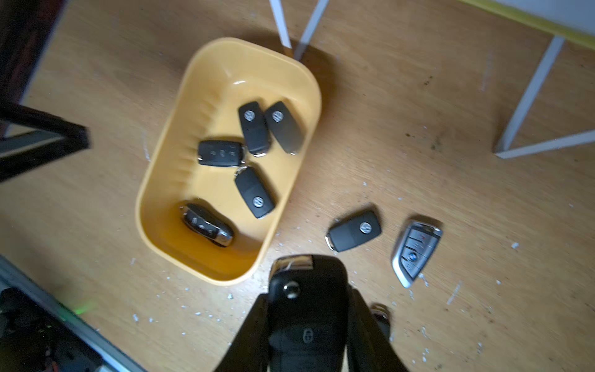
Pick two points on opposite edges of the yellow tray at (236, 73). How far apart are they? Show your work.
Physical size ≈ 25.0 cm
Edges: (184, 268), (270, 50)
Apparent size = √((270 - 184)² + (268 - 50)²) = 234 px
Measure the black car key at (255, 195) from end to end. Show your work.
Physical size ≈ 7.0 cm
Edges: (239, 168), (267, 214)
Apparent size = √((267 - 239)² + (214 - 168)²) = 54 px
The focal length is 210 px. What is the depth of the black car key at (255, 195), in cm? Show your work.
Depth = focal length × physical size / apparent size = 210 × 7.0 / 54 = 27.2 cm
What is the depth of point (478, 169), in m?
0.26
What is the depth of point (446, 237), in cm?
25.9
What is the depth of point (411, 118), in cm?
27.0
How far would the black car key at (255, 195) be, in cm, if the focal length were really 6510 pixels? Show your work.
Depth = focal length × physical size / apparent size = 6510 × 7.0 / 54 = 843.9 cm
